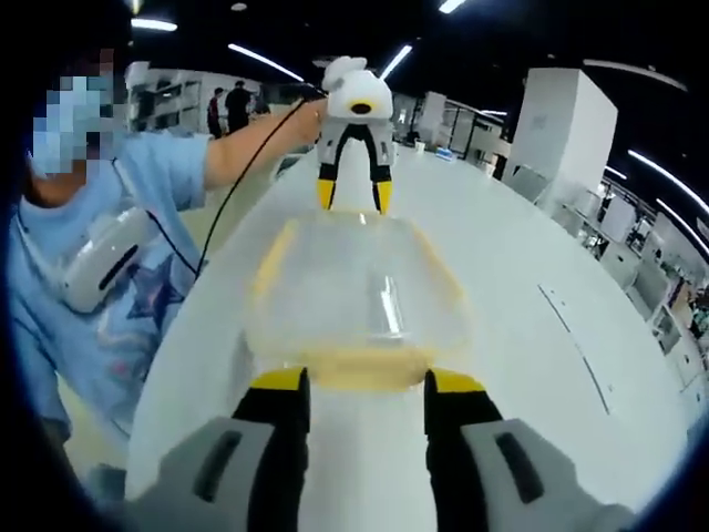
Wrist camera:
Input: Depth estimate for the surface at <517, 285>, please. (Unit: m) Format: JSON
Output: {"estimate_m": 0.352}
Input: Quick one: depth of the surface at <499, 397>, in m? Format: JSON
Output: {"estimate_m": 0.185}
Input: How far does the surface at <554, 329> lie from the point of view of this shot, in m? Format: JSON
Output: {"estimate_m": 0.273}
Input: Is the surface at <507, 185> further back in the scene than the surface at <289, 200>? Format: JSON
Output: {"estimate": true}
Input: Report the depth value at the surface at <185, 282>. (Unit: m) Format: JSON
Output: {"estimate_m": 0.284}
Input: How far is it from the surface at <554, 329> over to the surface at <507, 185>, in m? Format: JSON
Output: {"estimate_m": 1.761}
